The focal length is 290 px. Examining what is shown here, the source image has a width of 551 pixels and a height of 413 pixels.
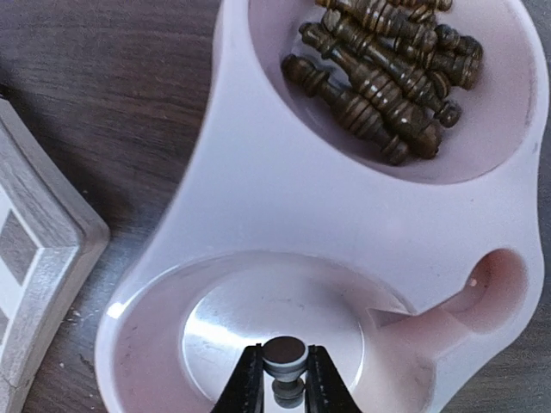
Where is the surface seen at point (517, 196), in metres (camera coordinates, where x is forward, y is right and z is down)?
(0.082, 0.087, -0.003)

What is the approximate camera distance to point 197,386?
0.411 ft

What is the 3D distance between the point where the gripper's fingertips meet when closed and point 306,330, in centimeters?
3.6

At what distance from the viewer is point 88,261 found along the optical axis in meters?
0.123

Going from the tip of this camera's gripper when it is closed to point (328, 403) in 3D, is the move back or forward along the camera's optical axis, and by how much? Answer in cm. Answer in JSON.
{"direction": "back", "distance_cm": 3.3}

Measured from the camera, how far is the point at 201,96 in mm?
131

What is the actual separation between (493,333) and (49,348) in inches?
9.59

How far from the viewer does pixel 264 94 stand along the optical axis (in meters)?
0.080

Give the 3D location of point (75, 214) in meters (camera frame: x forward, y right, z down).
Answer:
(0.115, -0.097, 0.005)

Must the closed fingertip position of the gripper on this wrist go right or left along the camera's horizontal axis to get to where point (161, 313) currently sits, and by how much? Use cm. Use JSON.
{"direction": "left", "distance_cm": 4.9}

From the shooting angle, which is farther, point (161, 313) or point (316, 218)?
point (161, 313)

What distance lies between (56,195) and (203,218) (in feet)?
0.302

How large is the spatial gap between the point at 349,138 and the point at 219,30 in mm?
71

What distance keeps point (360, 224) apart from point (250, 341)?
82 mm

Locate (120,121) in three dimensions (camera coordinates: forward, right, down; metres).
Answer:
(0.132, -0.083, -0.043)

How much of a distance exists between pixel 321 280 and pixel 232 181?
66mm

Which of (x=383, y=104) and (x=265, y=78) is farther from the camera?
(x=383, y=104)

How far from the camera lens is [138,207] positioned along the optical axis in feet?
0.435

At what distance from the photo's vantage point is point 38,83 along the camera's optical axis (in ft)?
0.427

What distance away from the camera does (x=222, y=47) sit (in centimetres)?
8.0

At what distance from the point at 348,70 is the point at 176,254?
102 millimetres

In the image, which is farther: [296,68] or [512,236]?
[296,68]

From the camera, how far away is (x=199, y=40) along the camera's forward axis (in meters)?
0.131

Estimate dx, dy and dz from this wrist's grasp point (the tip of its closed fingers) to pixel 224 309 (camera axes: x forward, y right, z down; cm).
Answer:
(3.3, -2.7, -0.7)

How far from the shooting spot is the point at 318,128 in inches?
4.99
